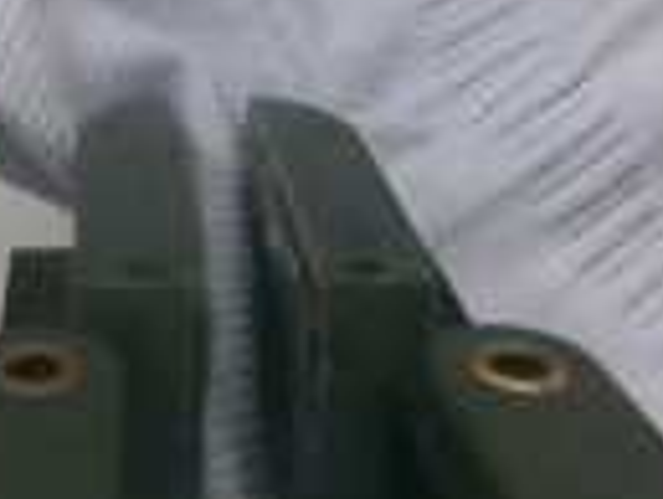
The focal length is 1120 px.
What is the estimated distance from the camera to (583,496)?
2.54 inches

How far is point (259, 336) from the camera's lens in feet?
0.306

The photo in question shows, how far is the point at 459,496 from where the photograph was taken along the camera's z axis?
2.72 inches

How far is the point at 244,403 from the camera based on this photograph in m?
0.091

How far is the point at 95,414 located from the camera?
0.218 feet

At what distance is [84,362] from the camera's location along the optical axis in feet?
0.231

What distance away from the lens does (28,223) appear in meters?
0.201
